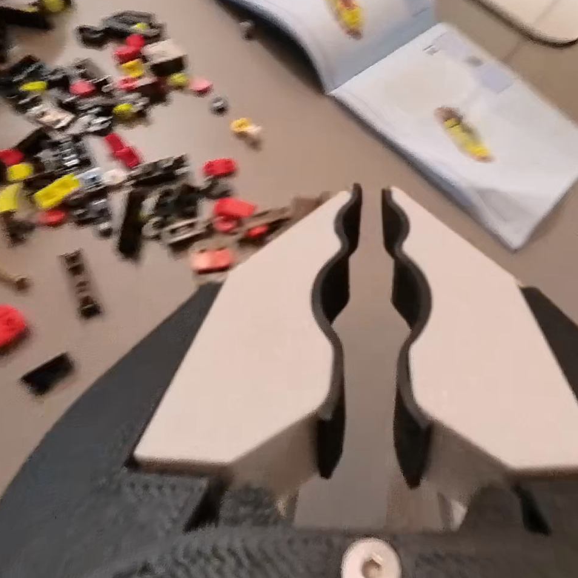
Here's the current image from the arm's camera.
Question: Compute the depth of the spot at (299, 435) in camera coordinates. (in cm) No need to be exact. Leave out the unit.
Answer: 7

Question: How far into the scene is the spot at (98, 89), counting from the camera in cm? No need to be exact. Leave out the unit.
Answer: 26

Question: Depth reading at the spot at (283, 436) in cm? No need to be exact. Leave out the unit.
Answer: 7

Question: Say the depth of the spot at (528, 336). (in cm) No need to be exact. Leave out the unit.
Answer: 8

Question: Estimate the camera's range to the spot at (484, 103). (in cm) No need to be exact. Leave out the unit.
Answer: 27

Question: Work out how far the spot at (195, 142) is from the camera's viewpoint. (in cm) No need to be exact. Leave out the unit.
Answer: 25

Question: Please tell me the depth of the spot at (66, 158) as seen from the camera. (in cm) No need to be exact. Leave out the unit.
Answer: 24

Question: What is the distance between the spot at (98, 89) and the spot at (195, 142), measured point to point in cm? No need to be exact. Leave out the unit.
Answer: 6

